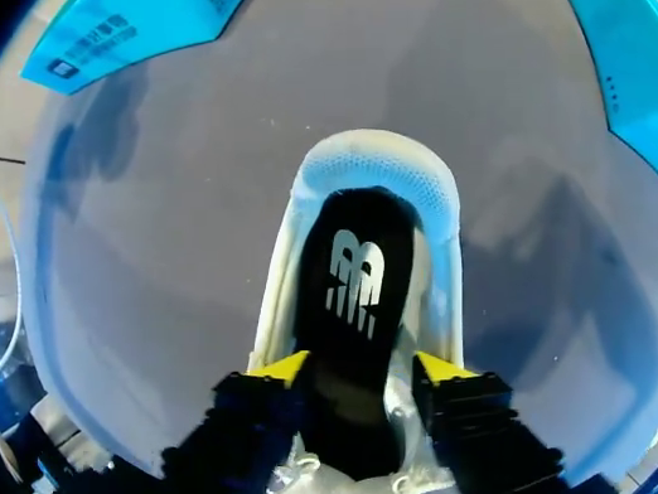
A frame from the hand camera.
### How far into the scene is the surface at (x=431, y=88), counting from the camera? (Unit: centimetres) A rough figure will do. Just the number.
16

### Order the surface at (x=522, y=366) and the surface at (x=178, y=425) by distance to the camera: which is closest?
surface at (x=522, y=366)

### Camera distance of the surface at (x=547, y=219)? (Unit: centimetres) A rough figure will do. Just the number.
16

